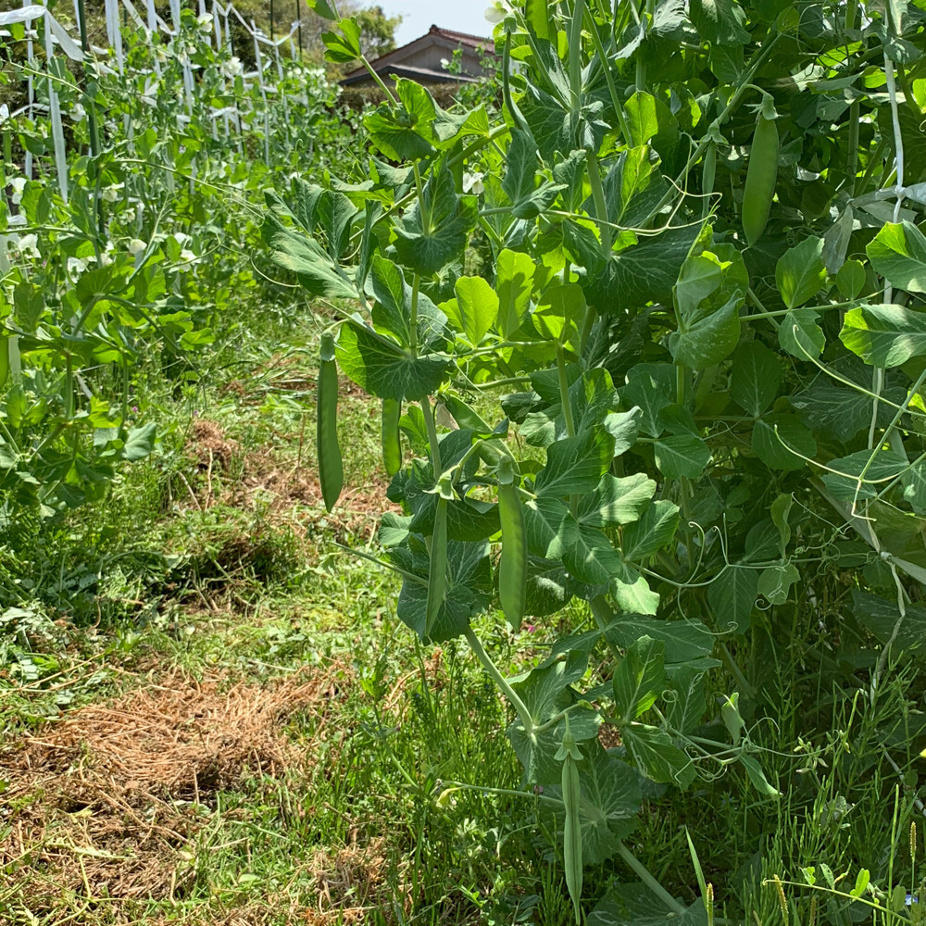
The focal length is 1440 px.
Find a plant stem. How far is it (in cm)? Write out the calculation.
Pixel: (500, 681)
Edge pixels: (466, 629), (533, 732)
Apparent size = √((533 - 466)² + (732 - 629)²) = 123 px
Actual size ≈ 6.2 cm
Depth = focal length × actual size / apparent size = 1440 × 6.2 / 123 = 72.6 cm
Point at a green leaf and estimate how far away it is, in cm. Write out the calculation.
Pixel: (543, 709)
Edge pixels: (534, 783), (570, 651)
Apparent size = √((570 - 534)² + (783 - 651)²) = 137 px
Actual size ≈ 6.9 cm
Depth = focal length × actual size / apparent size = 1440 × 6.9 / 137 = 72.5 cm
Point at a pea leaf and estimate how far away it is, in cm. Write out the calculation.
Pixel: (387, 364)
Edge pixels: (337, 344), (438, 385)
Apparent size = √((438 - 337)² + (385 - 344)²) = 109 px
Actual size ≈ 5.1 cm
Depth = focal length × actual size / apparent size = 1440 × 5.1 / 109 = 67.4 cm
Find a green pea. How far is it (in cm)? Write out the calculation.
Pixel: (328, 425)
Edge pixels: (326, 334), (330, 510)
Apparent size = √((330 - 326)² + (510 - 334)²) = 176 px
Actual size ≈ 8.2 cm
Depth = focal length × actual size / apparent size = 1440 × 8.2 / 176 = 67.1 cm
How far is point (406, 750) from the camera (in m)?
0.92
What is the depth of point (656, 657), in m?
0.70
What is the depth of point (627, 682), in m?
0.71
